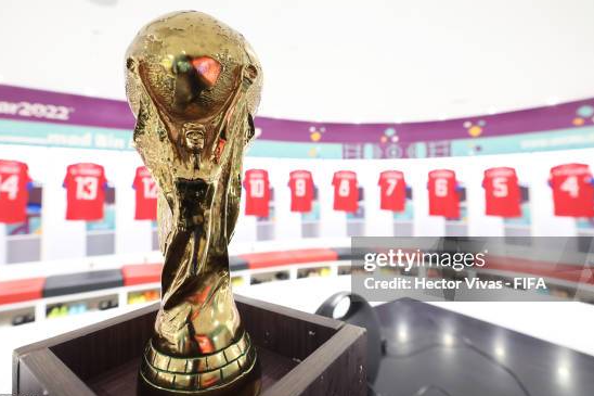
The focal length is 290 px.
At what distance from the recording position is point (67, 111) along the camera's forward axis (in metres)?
3.57

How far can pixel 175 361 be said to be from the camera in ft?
1.53

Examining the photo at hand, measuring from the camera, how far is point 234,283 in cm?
434

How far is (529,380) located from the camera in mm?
1619

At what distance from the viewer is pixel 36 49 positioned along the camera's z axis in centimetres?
251

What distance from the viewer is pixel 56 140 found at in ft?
11.5

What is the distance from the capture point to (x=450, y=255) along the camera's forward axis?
10.3 feet

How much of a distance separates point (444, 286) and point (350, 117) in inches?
130

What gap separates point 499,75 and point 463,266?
2137 millimetres

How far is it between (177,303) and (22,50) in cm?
338

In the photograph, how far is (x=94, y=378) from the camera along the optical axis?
1.84 ft

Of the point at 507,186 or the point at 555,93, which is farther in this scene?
the point at 507,186

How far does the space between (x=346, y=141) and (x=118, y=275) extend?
4212 millimetres

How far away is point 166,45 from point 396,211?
538 cm

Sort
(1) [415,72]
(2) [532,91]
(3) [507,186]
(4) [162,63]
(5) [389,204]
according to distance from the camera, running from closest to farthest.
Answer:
(4) [162,63], (1) [415,72], (2) [532,91], (3) [507,186], (5) [389,204]

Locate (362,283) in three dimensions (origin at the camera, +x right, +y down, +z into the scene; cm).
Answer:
(56, 74, 250)

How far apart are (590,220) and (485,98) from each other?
2.48 metres

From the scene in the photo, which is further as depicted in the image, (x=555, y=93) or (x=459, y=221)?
(x=459, y=221)

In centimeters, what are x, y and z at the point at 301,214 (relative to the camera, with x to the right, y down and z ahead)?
(9, 32, 562)

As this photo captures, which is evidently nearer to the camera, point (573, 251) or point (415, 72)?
point (415, 72)

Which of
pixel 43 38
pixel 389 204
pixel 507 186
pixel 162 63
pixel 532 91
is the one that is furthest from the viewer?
pixel 389 204

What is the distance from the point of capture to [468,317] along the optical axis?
229 cm

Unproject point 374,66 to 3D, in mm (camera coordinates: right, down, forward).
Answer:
(802, -1365, 3004)
